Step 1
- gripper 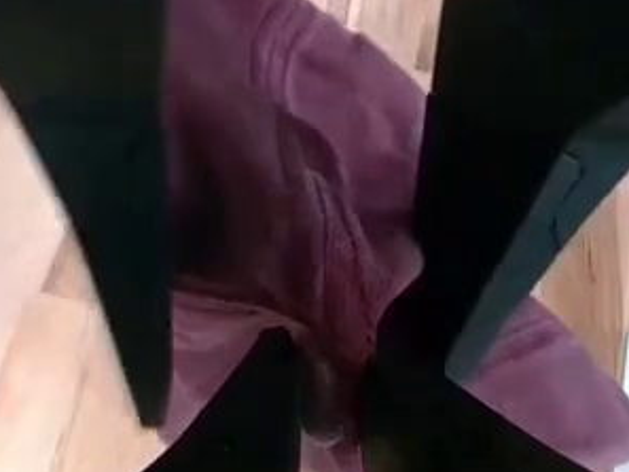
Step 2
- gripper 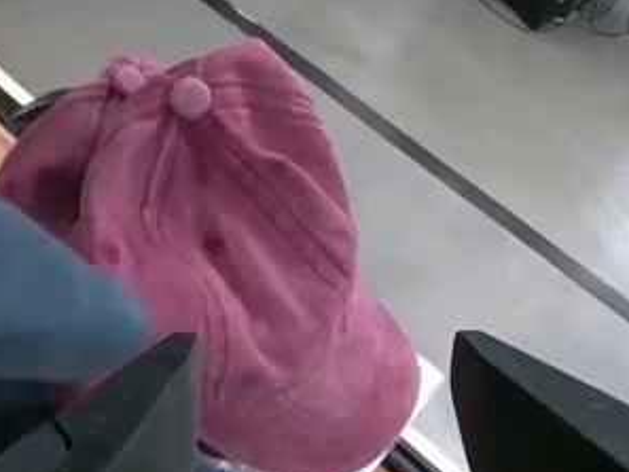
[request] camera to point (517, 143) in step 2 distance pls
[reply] 220.8cm.
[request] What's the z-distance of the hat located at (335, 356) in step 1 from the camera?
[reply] 9.7cm.
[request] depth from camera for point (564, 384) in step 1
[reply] 14.9cm.
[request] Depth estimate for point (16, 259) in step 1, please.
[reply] 35.8cm.
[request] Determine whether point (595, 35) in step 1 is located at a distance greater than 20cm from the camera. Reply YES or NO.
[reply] NO.
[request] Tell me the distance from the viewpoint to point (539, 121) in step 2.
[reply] 230.0cm.
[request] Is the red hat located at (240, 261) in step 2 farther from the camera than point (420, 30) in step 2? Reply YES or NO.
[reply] NO.
